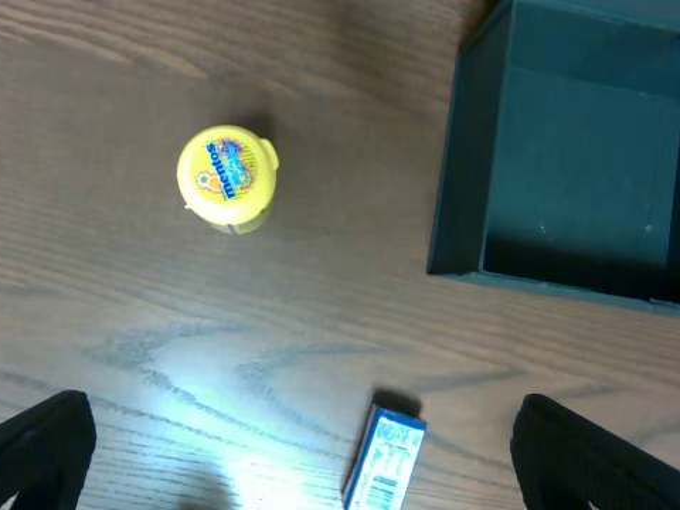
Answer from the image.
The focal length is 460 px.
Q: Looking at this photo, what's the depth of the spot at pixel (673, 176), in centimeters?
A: About 40.0 cm
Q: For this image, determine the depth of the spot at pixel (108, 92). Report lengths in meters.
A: About 0.333 m
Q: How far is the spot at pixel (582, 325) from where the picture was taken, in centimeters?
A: About 38.3 cm
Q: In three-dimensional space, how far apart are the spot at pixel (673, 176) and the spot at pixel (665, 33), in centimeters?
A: About 13.0 cm
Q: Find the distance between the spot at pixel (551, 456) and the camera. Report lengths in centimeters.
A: About 8.3 cm
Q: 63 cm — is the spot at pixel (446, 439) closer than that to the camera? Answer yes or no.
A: Yes
